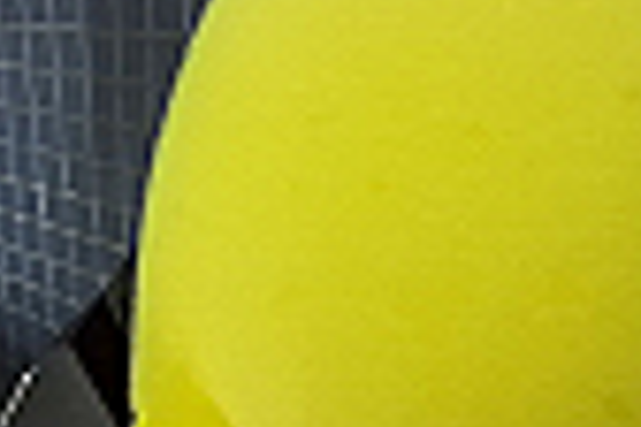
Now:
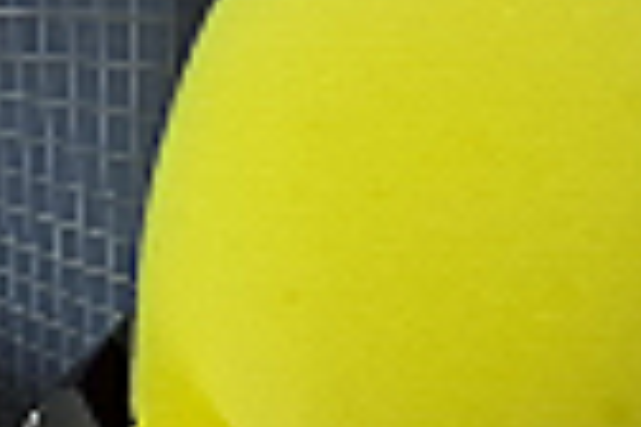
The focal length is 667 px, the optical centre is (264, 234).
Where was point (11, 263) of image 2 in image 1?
[0, 232]
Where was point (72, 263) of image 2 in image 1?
[67, 232]
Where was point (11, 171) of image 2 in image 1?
out of view
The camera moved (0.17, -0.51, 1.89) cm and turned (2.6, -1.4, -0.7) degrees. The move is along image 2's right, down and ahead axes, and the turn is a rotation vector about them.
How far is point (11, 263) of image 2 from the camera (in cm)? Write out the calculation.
In image 1: (0, 232)
Lens distortion: small
With the camera's turn undone = (0, 232) rotated by (-2.6, 1.4, 0.7) degrees = (18, 259)
Disparity in x = 18 - 11 = 7 px, too small to triangulate
Depth by eye ≈ 97.2 cm
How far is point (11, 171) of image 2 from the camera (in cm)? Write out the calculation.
In image 1: out of view, so can't triangulate
Depth by eye ≈ 91.7 cm
